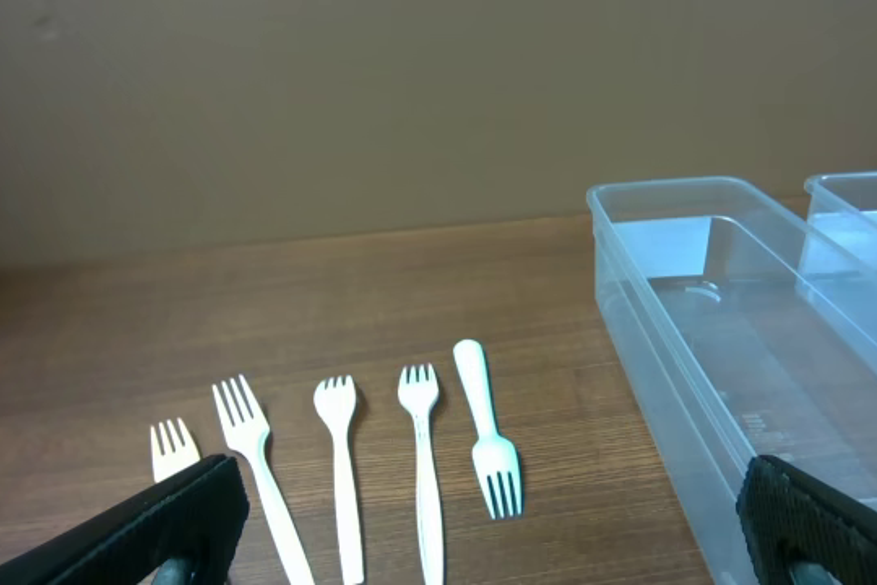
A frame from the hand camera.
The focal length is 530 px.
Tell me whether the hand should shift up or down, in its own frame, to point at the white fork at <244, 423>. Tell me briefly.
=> You'd move down.
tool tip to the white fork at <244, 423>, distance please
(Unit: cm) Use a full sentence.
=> The white fork at <244, 423> sits 31.7 centimeters from the gripper's fingertips.
